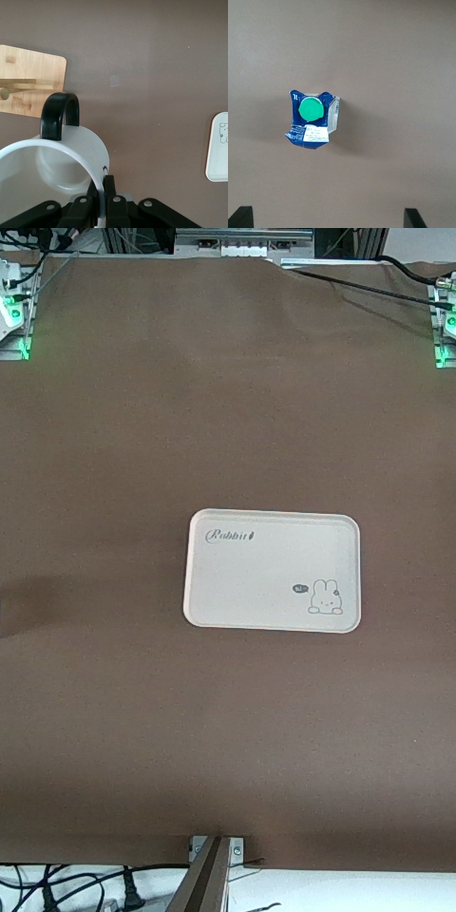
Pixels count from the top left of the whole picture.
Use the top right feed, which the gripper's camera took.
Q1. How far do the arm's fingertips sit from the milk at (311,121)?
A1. I estimate 19.8 cm.

